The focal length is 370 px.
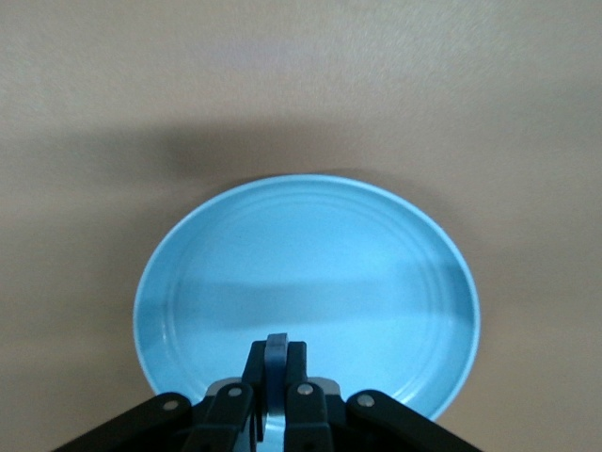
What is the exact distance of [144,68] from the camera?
184 millimetres

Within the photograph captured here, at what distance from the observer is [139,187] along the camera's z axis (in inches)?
8.06

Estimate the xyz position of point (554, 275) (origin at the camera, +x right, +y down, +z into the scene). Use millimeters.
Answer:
(152, 29, 218)

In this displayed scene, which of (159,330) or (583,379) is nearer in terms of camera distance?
(159,330)

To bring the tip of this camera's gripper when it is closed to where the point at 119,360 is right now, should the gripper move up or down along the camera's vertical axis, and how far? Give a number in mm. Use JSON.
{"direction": "down", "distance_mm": 30}

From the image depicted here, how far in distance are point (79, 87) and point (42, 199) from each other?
6.9 cm

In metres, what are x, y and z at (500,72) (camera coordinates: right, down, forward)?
(0.100, -0.078, 0.182)

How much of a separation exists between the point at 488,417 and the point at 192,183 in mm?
256

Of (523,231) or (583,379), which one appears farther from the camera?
(583,379)

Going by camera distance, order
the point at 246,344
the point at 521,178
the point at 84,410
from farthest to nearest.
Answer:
the point at 84,410, the point at 246,344, the point at 521,178

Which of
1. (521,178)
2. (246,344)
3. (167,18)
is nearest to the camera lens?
(167,18)

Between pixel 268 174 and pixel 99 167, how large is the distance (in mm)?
95

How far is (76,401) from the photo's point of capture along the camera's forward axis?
0.257 metres

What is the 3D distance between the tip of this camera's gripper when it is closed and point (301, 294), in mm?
60

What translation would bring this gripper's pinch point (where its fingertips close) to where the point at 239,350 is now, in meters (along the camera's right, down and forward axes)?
(-0.030, 0.020, 0.070)

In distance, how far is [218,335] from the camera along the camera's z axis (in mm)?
230

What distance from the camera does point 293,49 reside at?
0.181m

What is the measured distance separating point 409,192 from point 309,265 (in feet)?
0.230

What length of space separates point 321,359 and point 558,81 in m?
0.206

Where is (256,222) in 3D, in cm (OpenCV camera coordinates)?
(-2.6, -0.3, 20.3)

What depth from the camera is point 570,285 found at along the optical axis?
22.0 cm

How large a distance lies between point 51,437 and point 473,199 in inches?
13.30

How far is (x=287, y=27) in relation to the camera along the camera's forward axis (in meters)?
0.177

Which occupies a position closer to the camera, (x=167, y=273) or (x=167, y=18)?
(x=167, y=18)

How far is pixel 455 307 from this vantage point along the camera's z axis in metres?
0.211

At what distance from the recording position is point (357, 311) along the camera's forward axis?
0.729 ft

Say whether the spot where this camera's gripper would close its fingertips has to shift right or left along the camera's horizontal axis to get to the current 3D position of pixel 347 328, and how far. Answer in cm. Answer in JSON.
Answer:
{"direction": "right", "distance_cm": 3.9}
